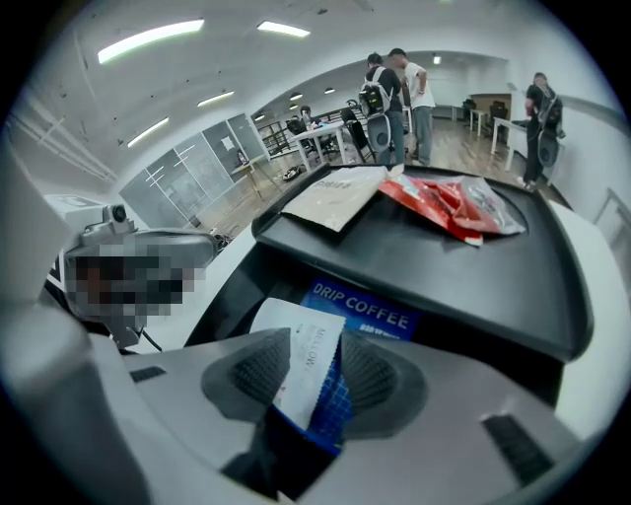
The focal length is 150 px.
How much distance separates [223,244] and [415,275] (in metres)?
2.200

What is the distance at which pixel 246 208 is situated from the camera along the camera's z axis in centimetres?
261.8

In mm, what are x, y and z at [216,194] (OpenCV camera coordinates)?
(-3290, -2002, 4150)

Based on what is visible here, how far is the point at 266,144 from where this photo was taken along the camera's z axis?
4.286 m

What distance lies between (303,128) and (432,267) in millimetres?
2935

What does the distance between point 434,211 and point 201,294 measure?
333 mm

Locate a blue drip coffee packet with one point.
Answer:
(357, 309)

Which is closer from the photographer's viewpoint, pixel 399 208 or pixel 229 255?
pixel 399 208

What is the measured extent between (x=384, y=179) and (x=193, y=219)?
4768mm

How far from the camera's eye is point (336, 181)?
12.7 cm

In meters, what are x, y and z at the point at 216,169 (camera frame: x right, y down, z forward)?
(-3.290, -2.844, 3.939)

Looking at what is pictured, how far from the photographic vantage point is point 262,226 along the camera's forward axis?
5.35 inches

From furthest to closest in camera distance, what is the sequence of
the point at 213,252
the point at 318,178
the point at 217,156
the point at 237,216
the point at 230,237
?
the point at 217,156
the point at 237,216
the point at 230,237
the point at 318,178
the point at 213,252

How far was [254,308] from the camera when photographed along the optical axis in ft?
0.500

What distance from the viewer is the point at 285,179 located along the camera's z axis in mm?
2767

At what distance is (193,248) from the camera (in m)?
0.100

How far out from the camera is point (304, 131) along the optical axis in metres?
2.097

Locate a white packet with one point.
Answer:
(308, 366)

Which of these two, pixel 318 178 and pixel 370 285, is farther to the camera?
pixel 318 178
